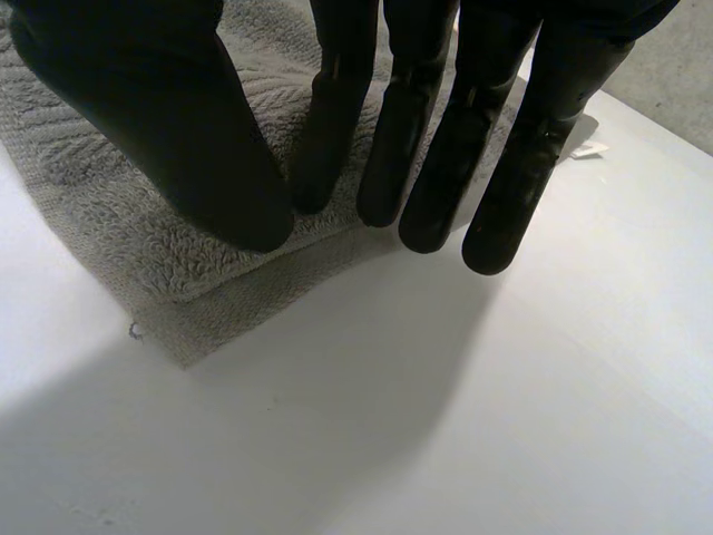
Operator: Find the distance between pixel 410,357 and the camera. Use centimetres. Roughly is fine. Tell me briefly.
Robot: Maybe 12 centimeters.
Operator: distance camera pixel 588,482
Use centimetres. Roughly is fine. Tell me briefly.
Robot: Maybe 12 centimeters.
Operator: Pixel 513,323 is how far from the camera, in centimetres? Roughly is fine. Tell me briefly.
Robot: 15 centimeters from the camera.
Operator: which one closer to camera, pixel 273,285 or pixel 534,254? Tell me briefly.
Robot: That's pixel 273,285.
